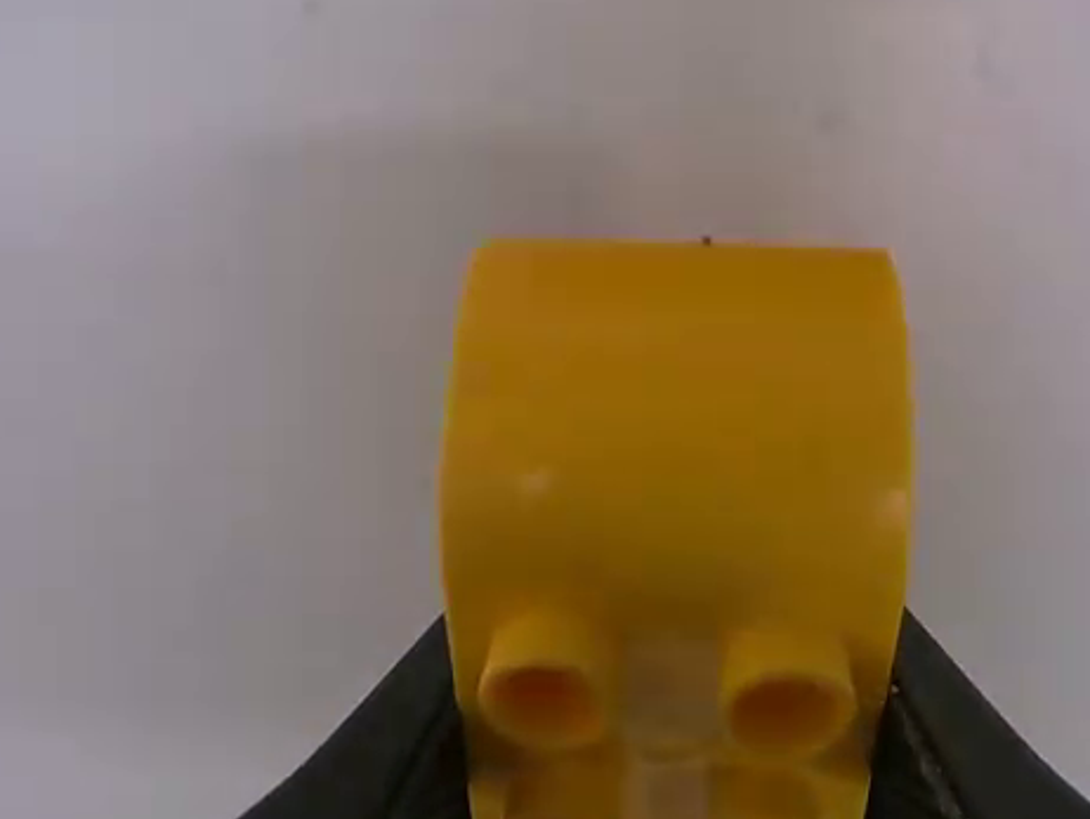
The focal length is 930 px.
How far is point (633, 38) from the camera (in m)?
0.09
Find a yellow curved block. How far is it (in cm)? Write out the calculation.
Pixel: (675, 454)
Opposite edges: (442, 545), (909, 545)
Span in pixels = 909 - 442 = 467 px
Physical span ≈ 3.4 cm
Depth = focal length * physical span / span in pixels = 930 * 3.4 / 467 = 6.8 cm
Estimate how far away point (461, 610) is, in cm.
6.8
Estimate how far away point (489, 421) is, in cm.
6.6
